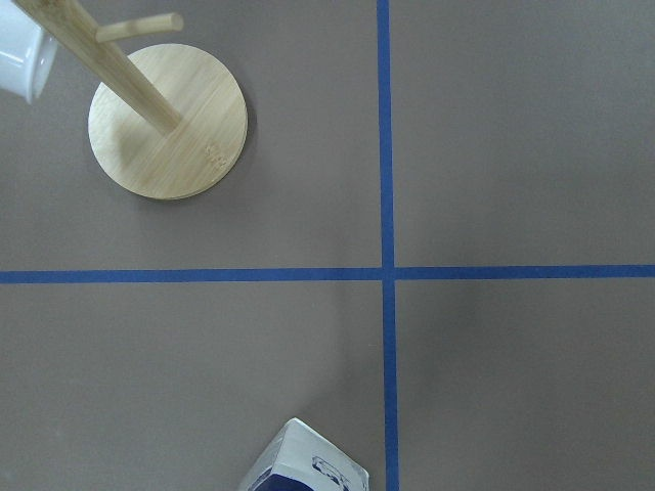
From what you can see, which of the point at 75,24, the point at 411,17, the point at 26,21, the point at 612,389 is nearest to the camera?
the point at 75,24

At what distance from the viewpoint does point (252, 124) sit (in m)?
0.40

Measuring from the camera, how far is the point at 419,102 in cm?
39.4

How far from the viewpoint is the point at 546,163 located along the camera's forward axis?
0.39 meters

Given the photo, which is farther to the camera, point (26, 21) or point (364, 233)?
point (364, 233)

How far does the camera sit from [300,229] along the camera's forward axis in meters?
0.39

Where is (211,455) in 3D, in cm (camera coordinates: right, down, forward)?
(-9.2, 16.6, 37.8)

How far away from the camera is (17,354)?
388mm

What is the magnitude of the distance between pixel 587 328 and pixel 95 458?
0.41 meters

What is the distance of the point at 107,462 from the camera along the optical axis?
0.38 metres

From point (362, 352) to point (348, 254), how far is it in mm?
80

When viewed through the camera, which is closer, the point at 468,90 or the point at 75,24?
the point at 75,24

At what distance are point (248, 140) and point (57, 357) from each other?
0.24 m

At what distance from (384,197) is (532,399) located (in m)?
0.20

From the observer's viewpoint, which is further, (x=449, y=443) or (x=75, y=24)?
(x=449, y=443)

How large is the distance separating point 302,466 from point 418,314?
15.0 centimetres

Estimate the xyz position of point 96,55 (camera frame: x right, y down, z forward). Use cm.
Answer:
(-12.7, -10.6, 26.2)

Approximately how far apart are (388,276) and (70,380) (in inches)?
10.70

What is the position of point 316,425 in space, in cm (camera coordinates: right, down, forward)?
(-0.9, 14.1, 37.7)

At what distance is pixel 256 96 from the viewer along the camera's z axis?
39.8cm

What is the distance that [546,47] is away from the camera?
394 millimetres

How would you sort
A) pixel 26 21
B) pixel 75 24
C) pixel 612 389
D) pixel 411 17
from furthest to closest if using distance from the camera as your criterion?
pixel 411 17 → pixel 612 389 → pixel 26 21 → pixel 75 24

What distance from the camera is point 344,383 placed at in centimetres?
37.8
